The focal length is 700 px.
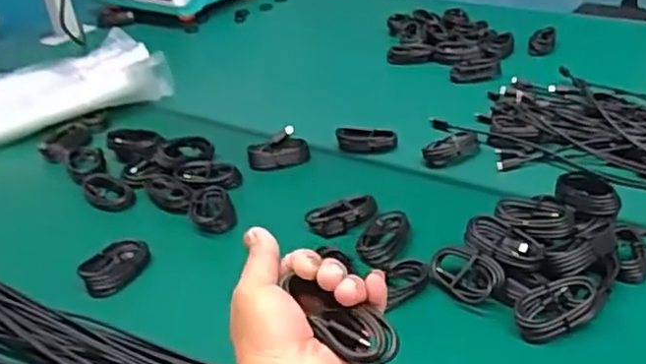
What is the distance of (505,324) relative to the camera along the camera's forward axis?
1.914 ft

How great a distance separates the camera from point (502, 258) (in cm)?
62.0

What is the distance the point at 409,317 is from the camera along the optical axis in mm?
604

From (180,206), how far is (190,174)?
5.4cm

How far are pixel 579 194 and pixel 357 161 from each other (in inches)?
11.64

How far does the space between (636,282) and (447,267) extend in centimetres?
17.5

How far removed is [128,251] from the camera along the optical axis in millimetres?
739

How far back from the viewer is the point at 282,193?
0.845 metres

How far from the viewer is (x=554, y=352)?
1.812 feet

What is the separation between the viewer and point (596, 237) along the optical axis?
2.049ft

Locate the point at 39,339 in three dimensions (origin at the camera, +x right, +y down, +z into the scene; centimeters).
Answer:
(-22.8, 13.2, 59.1)

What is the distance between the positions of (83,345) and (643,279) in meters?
0.488

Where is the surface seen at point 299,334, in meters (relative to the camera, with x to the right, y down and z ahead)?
(-0.012, 0.085, 0.382)

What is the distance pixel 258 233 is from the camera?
43.2cm

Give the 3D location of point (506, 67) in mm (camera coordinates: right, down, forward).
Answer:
(290, -175, 1096)

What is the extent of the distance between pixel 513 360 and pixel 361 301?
0.221 metres

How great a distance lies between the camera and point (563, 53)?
1.120m

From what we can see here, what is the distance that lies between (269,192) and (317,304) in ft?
1.448
